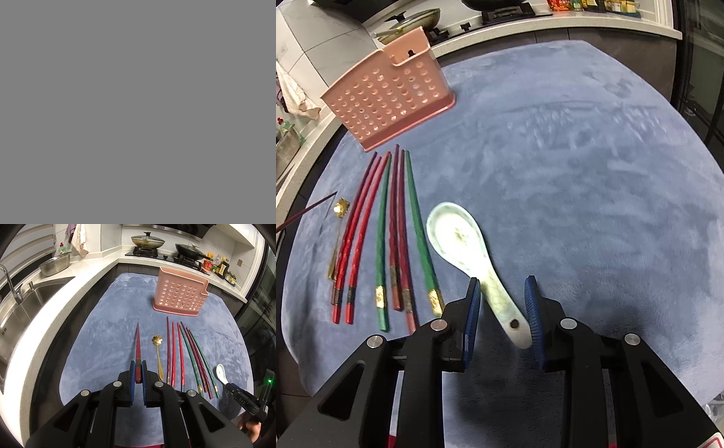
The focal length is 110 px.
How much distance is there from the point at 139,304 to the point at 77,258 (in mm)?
773

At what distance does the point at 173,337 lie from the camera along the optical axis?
300mm

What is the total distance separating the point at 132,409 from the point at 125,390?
0.17 meters

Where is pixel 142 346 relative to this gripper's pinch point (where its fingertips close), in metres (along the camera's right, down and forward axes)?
(0.012, -0.006, 0.148)

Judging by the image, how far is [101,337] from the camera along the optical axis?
28.5 cm

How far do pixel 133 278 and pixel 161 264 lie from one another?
1.032ft

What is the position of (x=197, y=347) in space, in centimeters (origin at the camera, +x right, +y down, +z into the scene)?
(18.2, 3.6, 29.3)

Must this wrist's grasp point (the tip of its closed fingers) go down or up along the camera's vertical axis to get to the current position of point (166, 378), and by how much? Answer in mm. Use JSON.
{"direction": "down", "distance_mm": 66}

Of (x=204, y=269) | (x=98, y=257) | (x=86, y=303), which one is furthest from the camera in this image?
(x=204, y=269)

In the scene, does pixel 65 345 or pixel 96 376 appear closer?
pixel 96 376

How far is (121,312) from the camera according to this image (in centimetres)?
34.9

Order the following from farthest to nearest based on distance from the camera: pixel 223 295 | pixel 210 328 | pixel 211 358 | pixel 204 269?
pixel 204 269, pixel 223 295, pixel 210 328, pixel 211 358

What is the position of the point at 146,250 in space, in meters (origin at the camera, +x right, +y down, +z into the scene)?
(0.082, -0.808, 0.769)

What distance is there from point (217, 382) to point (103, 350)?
0.34m

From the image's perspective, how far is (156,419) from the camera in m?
0.17

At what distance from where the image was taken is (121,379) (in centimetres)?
8.2

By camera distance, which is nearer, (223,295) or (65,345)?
(65,345)

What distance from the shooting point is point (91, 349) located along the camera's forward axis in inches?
10.25

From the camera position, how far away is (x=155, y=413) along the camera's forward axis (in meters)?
0.18

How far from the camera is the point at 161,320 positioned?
342mm

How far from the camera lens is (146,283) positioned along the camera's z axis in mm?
487

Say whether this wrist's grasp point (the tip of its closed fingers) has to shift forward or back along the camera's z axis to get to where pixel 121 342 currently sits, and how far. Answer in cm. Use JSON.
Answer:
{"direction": "forward", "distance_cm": 15.0}

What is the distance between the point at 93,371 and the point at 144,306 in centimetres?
27.2

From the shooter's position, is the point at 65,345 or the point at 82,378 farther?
the point at 65,345

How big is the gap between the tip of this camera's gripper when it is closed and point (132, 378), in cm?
4.6

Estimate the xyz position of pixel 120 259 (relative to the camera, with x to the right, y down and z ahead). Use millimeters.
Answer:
(-129, -563, 631)

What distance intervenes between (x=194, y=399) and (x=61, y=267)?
835 millimetres
